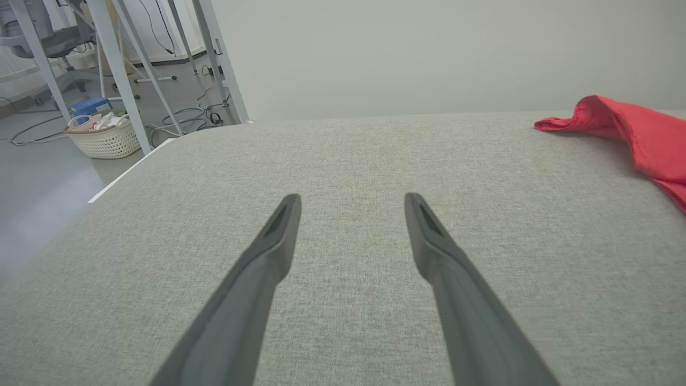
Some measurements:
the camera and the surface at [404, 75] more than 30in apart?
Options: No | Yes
No
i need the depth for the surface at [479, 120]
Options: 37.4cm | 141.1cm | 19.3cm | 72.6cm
37.4cm
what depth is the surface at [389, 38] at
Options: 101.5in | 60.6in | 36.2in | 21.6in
21.6in
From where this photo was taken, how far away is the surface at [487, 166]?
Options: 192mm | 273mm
273mm
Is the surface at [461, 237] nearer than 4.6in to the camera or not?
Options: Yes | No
No
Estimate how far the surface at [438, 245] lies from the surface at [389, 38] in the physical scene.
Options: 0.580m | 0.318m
0.580m
